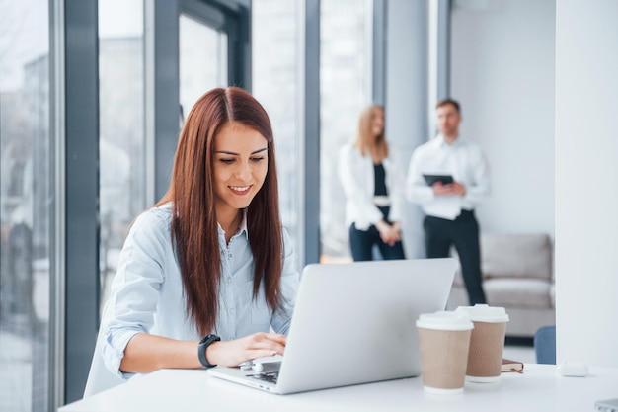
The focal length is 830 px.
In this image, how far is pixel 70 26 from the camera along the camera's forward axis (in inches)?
109

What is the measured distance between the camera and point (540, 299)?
587cm

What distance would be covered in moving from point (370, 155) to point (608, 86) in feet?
12.2

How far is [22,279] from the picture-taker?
8.73ft

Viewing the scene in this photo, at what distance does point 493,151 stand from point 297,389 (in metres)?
6.20

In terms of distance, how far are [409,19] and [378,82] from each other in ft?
2.49

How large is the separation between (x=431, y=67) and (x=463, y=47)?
12.9 inches

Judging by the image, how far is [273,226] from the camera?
201cm

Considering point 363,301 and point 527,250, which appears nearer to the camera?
point 363,301

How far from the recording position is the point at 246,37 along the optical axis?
443cm

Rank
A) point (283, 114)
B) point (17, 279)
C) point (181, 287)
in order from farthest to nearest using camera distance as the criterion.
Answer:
point (283, 114), point (17, 279), point (181, 287)

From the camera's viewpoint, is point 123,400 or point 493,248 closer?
point 123,400

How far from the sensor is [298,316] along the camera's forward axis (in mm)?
1326

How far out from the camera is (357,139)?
5812 mm

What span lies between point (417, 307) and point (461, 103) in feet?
20.1

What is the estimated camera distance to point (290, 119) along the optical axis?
17.6ft

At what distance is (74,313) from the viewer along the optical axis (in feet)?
9.34

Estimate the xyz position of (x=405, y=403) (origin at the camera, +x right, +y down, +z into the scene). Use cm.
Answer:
(15, 32, 133)

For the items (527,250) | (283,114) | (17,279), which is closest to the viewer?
(17,279)

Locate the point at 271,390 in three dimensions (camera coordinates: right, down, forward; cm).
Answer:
(-6, 30, 136)

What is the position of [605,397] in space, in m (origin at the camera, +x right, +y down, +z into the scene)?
(0.50, 0.32, 1.40)

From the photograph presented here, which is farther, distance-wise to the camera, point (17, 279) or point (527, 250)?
point (527, 250)

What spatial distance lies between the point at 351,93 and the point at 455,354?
5409 millimetres
